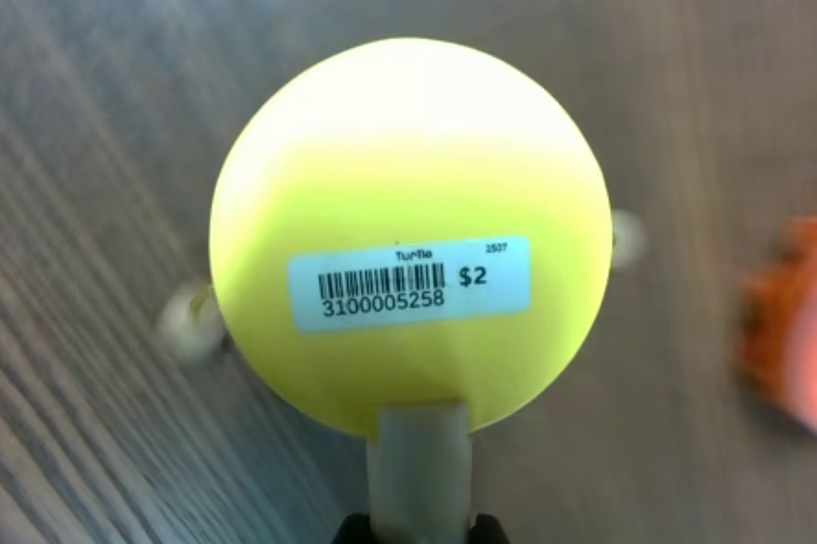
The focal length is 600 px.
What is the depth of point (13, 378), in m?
0.112
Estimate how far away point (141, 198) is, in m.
0.106
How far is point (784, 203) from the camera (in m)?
0.132
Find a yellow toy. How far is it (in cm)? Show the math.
Position in the image: (410, 176)
Edges: (402, 39), (421, 403)
Span in the image = √((421 - 402)² + (403 - 39)²) = 364 px
True span ≈ 4.7 cm
Depth = focal length · true span / span in the image = 600 · 4.7 / 364 = 7.7 cm
